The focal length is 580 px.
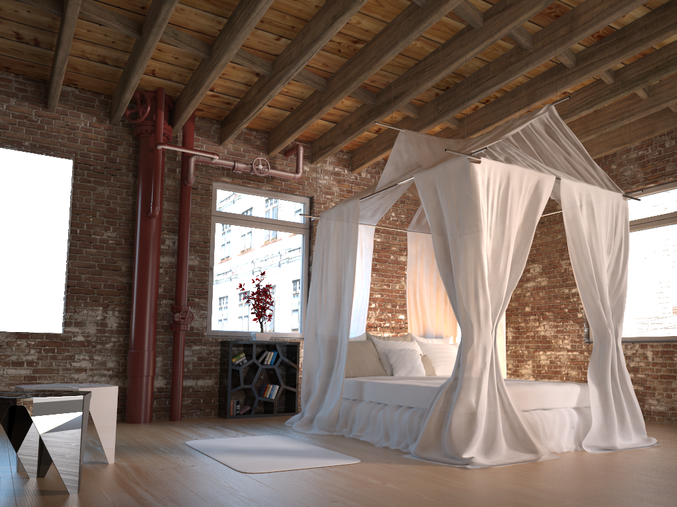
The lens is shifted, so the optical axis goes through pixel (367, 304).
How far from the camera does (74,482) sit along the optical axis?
2.90m

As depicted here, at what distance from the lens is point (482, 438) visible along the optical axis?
3872 millimetres

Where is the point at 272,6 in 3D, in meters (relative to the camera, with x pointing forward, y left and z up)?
(4.69, 0.77, 2.39)

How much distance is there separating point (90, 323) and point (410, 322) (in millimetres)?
3321

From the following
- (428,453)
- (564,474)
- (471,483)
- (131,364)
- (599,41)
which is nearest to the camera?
(471,483)

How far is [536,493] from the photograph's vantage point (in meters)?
3.03

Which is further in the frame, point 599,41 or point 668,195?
point 668,195

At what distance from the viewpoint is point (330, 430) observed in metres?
5.14

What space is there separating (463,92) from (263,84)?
6.50 ft

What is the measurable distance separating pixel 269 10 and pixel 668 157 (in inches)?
181

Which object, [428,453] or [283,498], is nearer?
[283,498]

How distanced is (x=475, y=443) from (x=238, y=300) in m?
3.88

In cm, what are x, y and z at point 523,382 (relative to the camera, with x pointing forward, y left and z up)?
(465, -124, -63)

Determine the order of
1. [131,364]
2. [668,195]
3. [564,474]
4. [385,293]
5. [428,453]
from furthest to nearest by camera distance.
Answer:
1. [385,293]
2. [668,195]
3. [131,364]
4. [428,453]
5. [564,474]

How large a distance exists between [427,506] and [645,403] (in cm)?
476

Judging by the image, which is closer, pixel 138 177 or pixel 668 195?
pixel 138 177

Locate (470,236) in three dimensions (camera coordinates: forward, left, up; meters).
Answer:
(4.02, -0.71, 0.47)

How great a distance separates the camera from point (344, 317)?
209 inches

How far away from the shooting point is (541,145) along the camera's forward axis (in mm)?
4945

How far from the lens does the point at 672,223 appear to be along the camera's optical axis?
6511 millimetres

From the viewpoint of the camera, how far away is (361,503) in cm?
278

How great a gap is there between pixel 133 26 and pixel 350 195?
3401mm

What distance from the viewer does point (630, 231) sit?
22.8 feet
